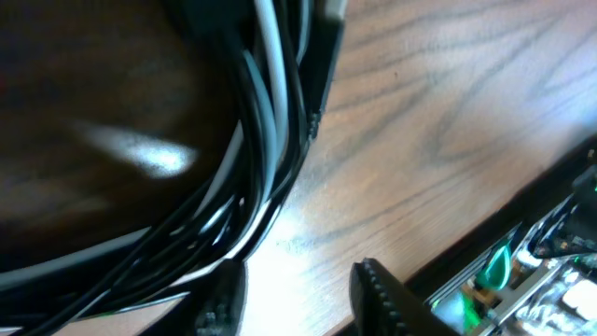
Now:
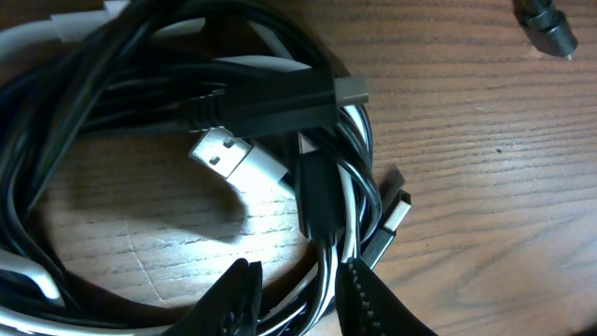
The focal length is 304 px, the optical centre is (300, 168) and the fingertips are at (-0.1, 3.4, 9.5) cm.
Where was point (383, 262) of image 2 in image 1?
[345, 109]
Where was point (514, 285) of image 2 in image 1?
[495, 123]
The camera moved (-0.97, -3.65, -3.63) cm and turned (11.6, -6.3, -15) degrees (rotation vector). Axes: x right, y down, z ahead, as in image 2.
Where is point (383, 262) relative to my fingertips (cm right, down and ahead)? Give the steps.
Match in image 1: (345, 109)
Lens distortion: small
Without the rotation = (345, 109) rotated by (-11.6, 6.3, 15) degrees = (385, 188)
Disparity in y = 188 − 262 = -74 px
Pixels from centre = 188 − 168 = 20 px
Depth = (focal length × move down − pixels from centre × move ahead) ÷ disparity = (304 × (-3.65) − 20 × (-3.63)) ÷ (-74) = (-1109.6 − (-72.6)) ÷ (-74) = -1037 ÷ (-74) = 14.0 cm
Right of the camera = (x − centre x) × depth ÷ focal length = (383 − 300) × 14.0 ÷ 304 = 3.8 cm
Down from the camera = (y − centre y) × depth ÷ focal length = (262 − 168) × 14.0 ÷ 304 = 4.3 cm
From the fingertips = (right, down, depth) − fingertips = (3.8, 4.3, 14.0) − (-0.1, 3.4, 9.5) = (3.9, 0.9, 4.5) cm
If I closed now, would that point be between the fingertips? no
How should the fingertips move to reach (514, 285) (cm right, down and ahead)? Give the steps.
Match in image 1: (495, 123)
Lens distortion: small
Without the rotation = (495, 123) rotated by (-11.6, 6.3, 15) degrees = (545, 244)
Disparity in y = 244 − 285 = -41 px
Pixels from centre = 244 − 168 = 76 px
Depth = (focal length × move down − pixels from centre × move ahead) ÷ disparity = (304 × (-3.65) − 76 × (-3.63)) ÷ (-41) = (-1109.6 − (-275.88)) ÷ (-41) = -833.72 ÷ (-41) = 20.3 cm
Right of the camera ≈ 14.5 cm
Down from the camera ≈ 7.9 cm
From the fingertips = (right, down, depth) − fingertips = (14.5, 7.9, 20.3) − (-0.1, 3.4, 9.5) = (14.6, 4.5, 10.8) cm
If I closed now, would that point be between the fingertips? no
